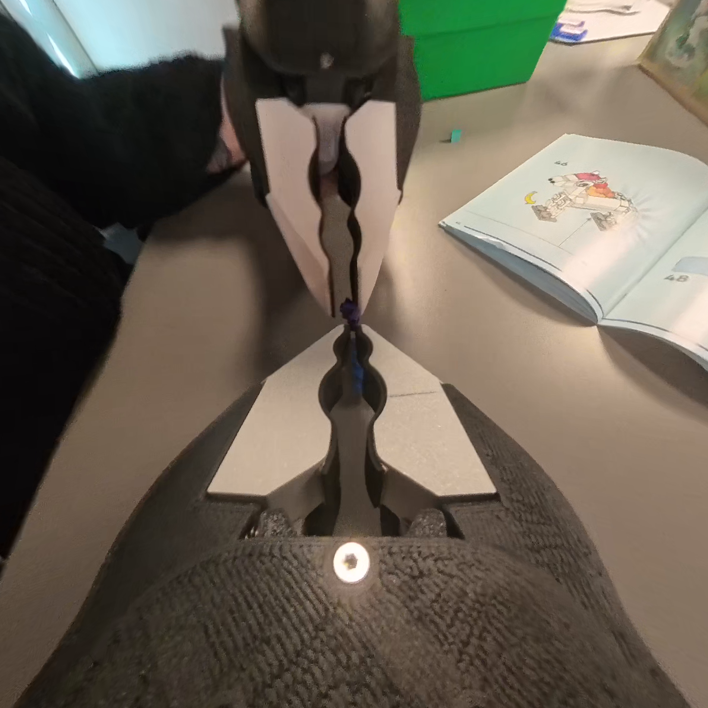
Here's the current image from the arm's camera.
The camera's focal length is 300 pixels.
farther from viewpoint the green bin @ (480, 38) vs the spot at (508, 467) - the green bin @ (480, 38)
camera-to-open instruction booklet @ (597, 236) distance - 19.6 centimeters
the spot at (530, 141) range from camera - 27.5 centimeters
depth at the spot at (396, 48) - 14.1 centimeters
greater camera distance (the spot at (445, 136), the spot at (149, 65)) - the spot at (445, 136)
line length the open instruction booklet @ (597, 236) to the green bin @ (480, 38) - 23.2 centimeters
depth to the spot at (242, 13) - 13.1 centimeters
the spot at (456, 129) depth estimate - 29.2 centimeters
